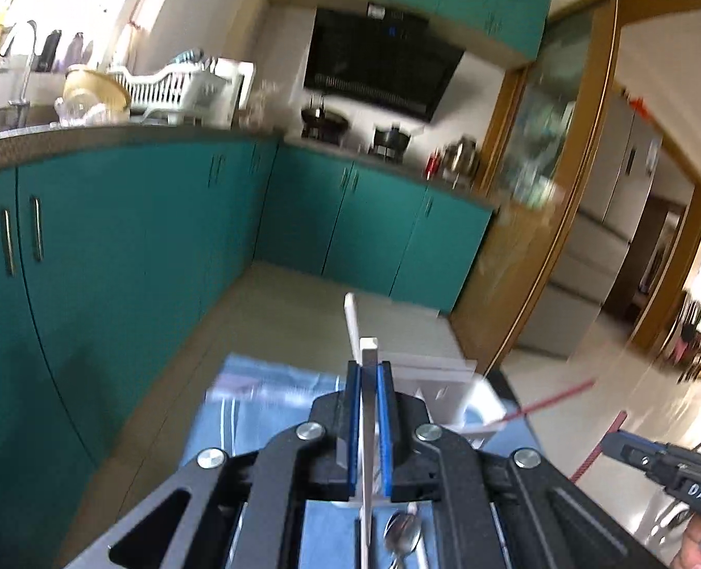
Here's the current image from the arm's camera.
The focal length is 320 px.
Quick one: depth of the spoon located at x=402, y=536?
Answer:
0.26 metres
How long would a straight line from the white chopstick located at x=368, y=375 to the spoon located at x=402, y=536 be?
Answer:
0.27 metres
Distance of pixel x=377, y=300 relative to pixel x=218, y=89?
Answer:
1.46 metres
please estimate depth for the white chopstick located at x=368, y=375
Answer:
0.12 metres
